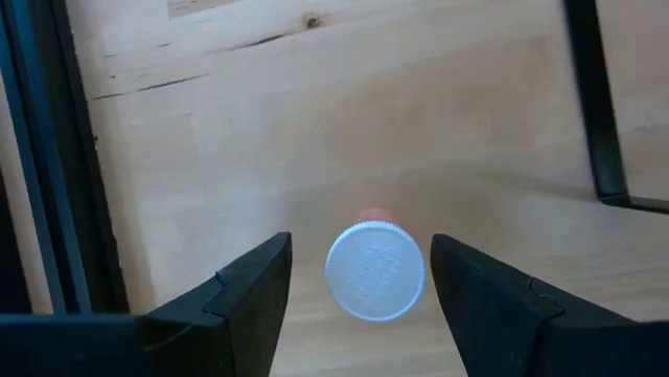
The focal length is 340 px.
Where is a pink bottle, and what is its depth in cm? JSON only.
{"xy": [375, 271], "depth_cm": 9.0}
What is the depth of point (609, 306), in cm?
14.2
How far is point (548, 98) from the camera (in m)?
0.141
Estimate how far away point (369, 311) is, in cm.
9.1
